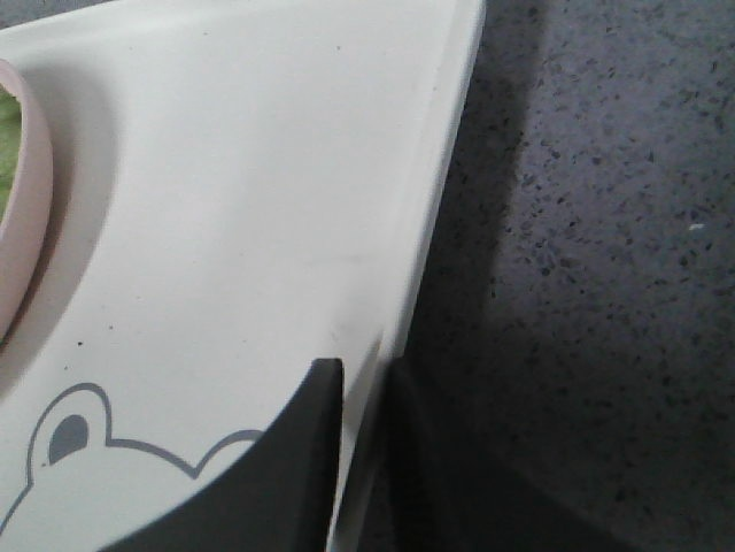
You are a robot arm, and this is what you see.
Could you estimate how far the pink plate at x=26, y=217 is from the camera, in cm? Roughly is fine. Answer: 20 cm
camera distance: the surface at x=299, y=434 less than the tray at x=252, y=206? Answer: yes
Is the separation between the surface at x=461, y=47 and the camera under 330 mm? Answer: yes
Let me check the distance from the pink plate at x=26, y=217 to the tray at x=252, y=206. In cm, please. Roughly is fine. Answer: 8 cm
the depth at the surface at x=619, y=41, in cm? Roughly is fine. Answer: 16 cm
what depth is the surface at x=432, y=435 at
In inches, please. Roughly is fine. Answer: 3 in
